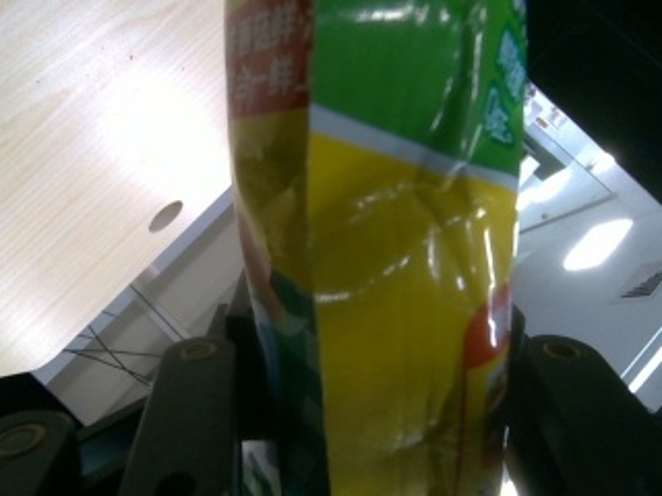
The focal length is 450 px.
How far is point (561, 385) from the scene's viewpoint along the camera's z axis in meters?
0.065

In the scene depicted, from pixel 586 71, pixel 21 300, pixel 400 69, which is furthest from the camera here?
pixel 586 71

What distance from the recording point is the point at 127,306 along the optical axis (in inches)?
81.29

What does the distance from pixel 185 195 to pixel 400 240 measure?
1.791 ft

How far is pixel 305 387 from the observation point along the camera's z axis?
0.218 ft

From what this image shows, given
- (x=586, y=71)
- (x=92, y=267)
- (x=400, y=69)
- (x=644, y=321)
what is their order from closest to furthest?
1. (x=400, y=69)
2. (x=92, y=267)
3. (x=586, y=71)
4. (x=644, y=321)

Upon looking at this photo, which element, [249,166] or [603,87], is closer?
[249,166]

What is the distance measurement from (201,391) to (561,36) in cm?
166.9

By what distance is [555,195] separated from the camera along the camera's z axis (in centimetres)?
341.4

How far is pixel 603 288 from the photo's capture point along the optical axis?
304.6 centimetres

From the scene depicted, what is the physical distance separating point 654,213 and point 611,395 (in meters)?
3.662

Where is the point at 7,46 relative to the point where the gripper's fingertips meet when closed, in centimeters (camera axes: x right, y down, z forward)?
(-16.9, -11.0, 10.8)

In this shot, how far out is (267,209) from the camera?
0.211 feet

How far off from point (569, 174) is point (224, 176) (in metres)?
3.311

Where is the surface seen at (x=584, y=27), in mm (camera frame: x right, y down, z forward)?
(755, -658, 1366)

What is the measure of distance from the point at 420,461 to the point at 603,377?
29 millimetres

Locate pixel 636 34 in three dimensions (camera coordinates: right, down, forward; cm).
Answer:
(87.4, -61.6, 132.1)

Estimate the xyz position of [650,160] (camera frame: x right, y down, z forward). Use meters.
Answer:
(1.012, -0.279, 1.462)

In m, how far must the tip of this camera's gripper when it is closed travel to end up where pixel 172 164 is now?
0.408

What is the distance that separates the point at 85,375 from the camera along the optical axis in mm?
2051

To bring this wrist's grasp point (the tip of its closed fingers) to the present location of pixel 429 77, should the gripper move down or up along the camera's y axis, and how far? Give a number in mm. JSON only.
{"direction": "up", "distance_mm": 29}

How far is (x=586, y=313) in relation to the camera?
3061 mm

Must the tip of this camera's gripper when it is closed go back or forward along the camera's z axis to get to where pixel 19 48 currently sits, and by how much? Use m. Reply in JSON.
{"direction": "forward", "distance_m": 0.115}

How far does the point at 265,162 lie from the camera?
2.50 inches

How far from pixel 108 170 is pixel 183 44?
0.436 feet

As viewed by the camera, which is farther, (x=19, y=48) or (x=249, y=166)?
(x=19, y=48)

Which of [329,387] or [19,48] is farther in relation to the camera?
[19,48]
